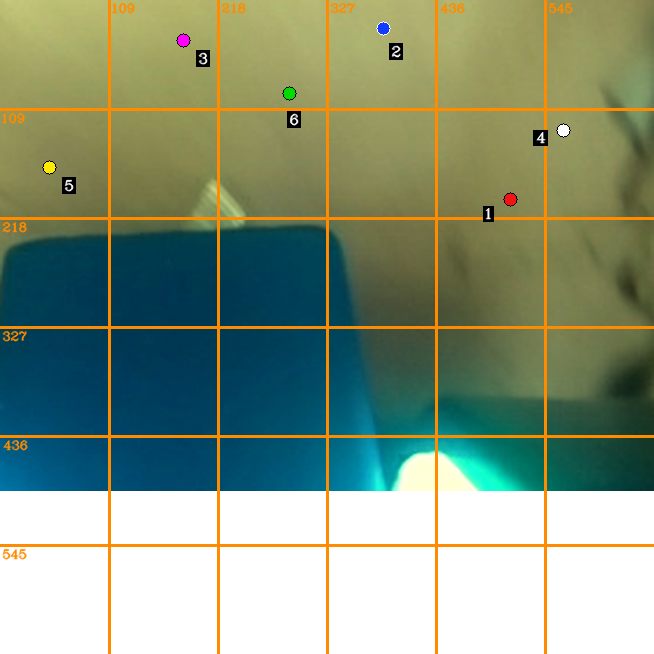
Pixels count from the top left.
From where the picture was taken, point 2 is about 0.105 metres away.
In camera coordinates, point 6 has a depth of 0.104 metres.
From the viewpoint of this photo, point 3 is 0.099 metres away.
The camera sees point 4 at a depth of 0.115 metres.
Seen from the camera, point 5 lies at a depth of 0.099 metres.
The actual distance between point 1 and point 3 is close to 0.052 metres.
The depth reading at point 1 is 0.116 metres.
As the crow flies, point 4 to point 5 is 0.072 metres.
